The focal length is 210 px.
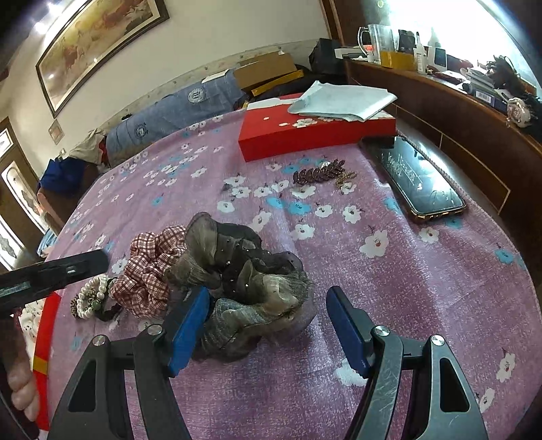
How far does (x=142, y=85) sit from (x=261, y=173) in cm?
193.4

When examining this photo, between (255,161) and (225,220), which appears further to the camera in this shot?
(255,161)

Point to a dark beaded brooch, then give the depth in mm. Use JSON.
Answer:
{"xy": [318, 174], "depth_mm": 218}

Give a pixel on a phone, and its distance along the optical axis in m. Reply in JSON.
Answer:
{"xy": [420, 179], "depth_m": 0.175}

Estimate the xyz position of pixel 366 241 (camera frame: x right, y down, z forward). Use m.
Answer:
(0.080, 0.006, 0.155)

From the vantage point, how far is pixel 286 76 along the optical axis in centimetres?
87.7

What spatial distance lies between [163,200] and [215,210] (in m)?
0.11

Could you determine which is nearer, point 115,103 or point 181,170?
point 181,170

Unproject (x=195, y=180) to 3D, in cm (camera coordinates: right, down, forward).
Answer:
(-10.9, -8.0, 29.3)

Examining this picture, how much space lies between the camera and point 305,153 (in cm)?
26.3

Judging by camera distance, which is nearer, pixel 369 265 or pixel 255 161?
pixel 369 265

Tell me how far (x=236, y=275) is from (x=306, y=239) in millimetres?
76

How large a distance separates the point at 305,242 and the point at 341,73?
1219mm

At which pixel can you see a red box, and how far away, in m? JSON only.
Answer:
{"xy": [312, 135], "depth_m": 0.254}

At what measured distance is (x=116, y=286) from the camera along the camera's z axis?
0.466 feet

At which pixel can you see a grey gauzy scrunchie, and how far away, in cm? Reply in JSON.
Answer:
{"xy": [244, 271], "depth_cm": 11.5}

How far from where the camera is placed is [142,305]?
0.14 meters

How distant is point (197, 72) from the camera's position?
48.13 inches

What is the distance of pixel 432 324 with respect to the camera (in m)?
0.09

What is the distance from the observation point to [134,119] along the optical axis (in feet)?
4.30

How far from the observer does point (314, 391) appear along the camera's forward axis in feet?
0.31
